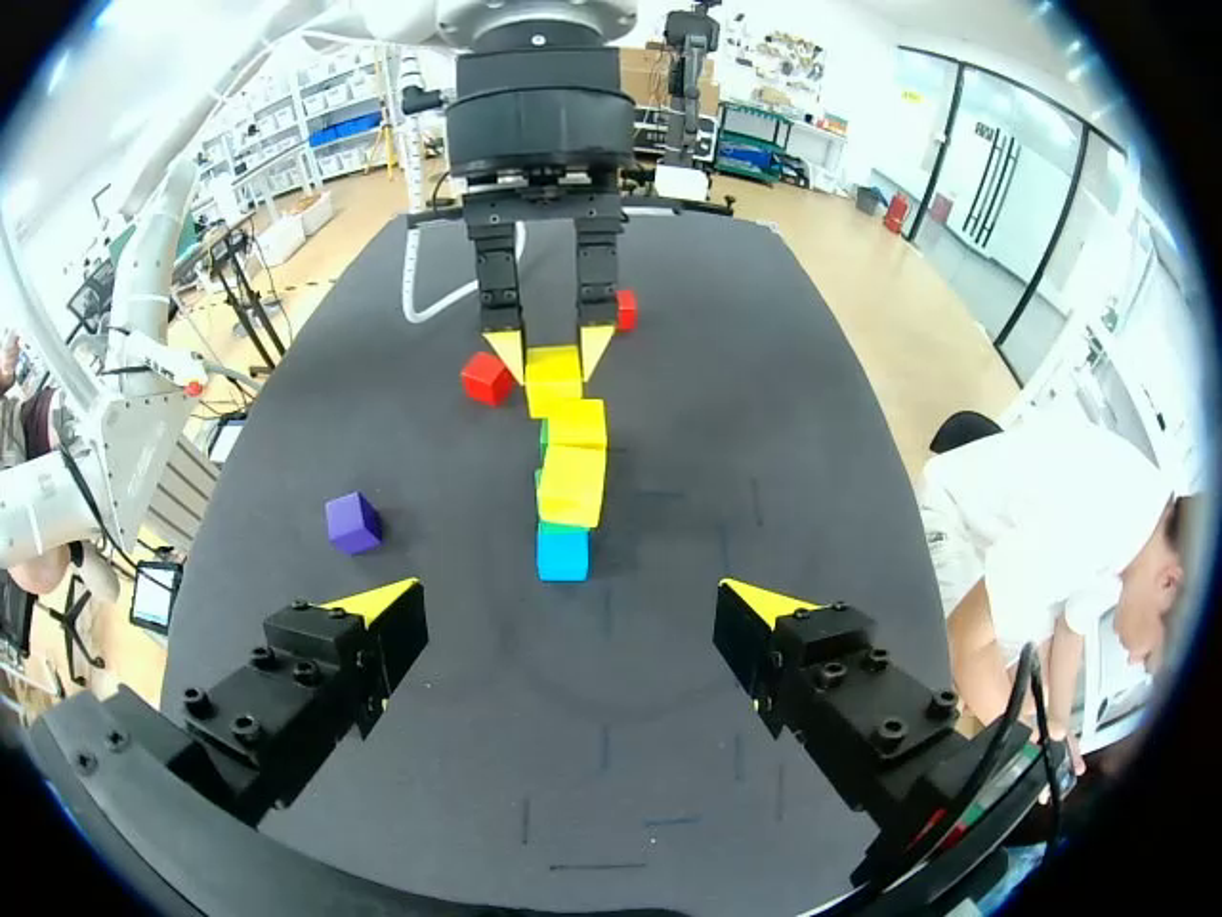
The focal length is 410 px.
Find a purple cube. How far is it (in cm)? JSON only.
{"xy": [354, 526], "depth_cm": 23.3}
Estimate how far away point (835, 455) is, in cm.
31.5
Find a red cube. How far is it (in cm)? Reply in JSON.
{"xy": [485, 377], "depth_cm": 31.4}
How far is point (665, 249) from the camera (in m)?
0.50
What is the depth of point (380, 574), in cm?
24.6
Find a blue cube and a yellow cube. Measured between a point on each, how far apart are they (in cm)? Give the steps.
Blue cube: pixel (562, 549), depth ~ 23.4 cm
Yellow cube: pixel (575, 472), depth ~ 19.7 cm
Difference in the image plane ~ 4.9 cm
Depth difference = 23.4 - 19.7 = 3.7 cm
Total distance = sqrt(difference in the image plane**2 + depth difference**2) = sqrt(4.9**2 + 3.7**2) = 6.1 cm
